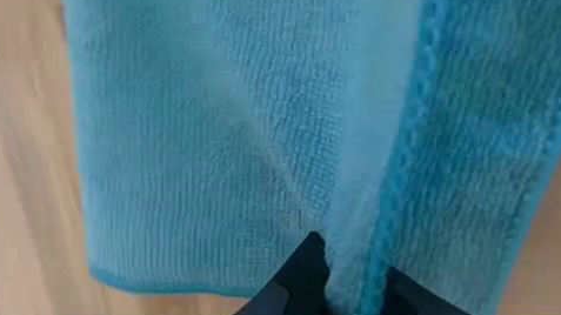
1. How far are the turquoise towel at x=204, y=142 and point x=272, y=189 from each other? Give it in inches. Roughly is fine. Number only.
1
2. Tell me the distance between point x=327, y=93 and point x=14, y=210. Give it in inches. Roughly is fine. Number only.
6
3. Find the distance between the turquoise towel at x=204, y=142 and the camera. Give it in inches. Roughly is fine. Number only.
5
